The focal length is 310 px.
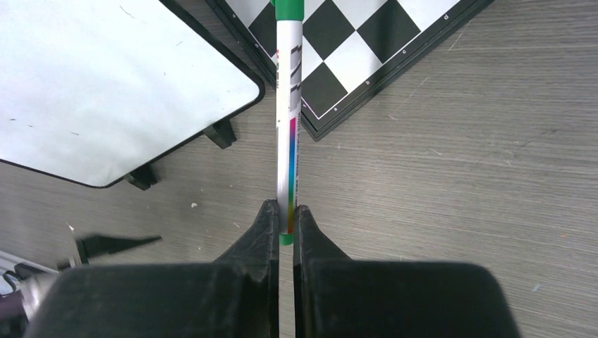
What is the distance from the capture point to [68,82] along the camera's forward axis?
9.85 inches

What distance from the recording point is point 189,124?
1.021ft

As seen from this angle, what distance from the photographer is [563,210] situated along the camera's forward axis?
24.4 centimetres

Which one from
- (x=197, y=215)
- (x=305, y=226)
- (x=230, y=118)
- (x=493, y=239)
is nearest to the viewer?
(x=305, y=226)

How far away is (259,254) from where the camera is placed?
3.33 inches

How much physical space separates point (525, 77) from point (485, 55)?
0.034 metres

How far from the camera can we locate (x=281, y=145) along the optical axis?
129 millimetres

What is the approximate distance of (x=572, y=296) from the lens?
26.0 centimetres

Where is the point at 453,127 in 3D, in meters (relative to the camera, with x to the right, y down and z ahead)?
(0.134, -0.038, 0.257)

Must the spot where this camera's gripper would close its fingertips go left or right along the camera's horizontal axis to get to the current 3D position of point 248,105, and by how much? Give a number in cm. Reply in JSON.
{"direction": "left", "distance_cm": 4.3}

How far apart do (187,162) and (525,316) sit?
15.23 inches

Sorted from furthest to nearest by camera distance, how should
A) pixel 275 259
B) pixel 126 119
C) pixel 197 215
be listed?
pixel 197 215 > pixel 126 119 > pixel 275 259

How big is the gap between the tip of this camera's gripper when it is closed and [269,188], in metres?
0.195

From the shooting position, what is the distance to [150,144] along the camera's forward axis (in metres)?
0.337

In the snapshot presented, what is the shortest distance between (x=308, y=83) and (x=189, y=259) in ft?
0.977

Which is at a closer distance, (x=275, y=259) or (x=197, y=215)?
(x=275, y=259)

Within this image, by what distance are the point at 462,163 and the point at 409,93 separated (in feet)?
0.248

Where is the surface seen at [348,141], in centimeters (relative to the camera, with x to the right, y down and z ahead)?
(5.1, -3.1, 29.4)

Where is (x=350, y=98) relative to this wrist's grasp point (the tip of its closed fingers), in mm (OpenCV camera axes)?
(50, -82, 114)

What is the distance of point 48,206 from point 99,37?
1.452ft

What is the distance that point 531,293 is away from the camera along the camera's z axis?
271 mm

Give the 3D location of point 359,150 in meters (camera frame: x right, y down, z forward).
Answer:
(0.062, -0.022, 0.292)

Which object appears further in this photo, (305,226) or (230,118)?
(230,118)

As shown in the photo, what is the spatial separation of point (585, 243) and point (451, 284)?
1.009 ft

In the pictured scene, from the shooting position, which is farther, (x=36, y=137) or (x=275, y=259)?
(x=36, y=137)

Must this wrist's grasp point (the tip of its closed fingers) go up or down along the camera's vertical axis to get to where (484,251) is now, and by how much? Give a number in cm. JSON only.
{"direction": "down", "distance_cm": 5.4}

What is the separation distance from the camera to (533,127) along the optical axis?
236 millimetres
